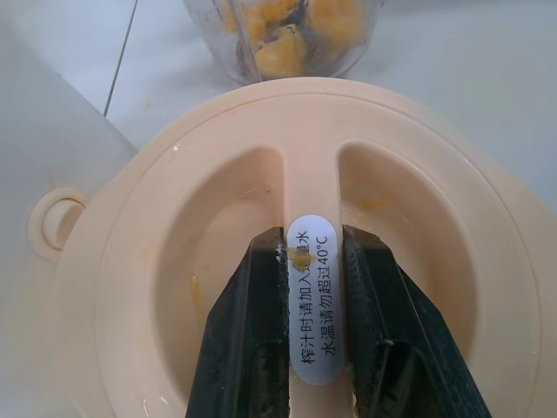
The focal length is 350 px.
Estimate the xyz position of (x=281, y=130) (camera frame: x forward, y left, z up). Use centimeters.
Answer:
(10.8, -0.1, 2.5)

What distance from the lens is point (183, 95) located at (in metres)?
0.243

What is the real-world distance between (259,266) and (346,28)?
0.186 meters

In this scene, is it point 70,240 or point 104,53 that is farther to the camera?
point 104,53

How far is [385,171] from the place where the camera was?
0.109 m

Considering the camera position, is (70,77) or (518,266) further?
(70,77)

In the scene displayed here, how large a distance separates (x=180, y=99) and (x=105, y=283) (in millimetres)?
179

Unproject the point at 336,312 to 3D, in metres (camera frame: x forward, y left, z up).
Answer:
(0.079, -0.014, -0.024)

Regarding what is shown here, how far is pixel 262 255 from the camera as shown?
81 millimetres

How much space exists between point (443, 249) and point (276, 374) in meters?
0.067

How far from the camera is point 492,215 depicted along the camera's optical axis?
9.7 cm

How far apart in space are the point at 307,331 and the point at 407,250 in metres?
0.054

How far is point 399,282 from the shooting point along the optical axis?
6.9 cm

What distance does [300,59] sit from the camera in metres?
0.209

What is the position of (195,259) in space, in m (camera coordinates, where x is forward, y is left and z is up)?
(0.112, 0.027, -0.017)

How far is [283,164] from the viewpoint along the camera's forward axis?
4.05 inches

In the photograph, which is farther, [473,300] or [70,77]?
[70,77]

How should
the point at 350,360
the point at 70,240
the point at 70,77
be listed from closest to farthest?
the point at 350,360 → the point at 70,240 → the point at 70,77

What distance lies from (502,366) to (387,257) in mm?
40

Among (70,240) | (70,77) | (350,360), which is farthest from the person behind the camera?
(70,77)

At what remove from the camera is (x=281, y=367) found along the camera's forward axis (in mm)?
60

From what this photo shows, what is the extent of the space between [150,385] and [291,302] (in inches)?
1.62

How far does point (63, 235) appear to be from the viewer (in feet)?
0.365
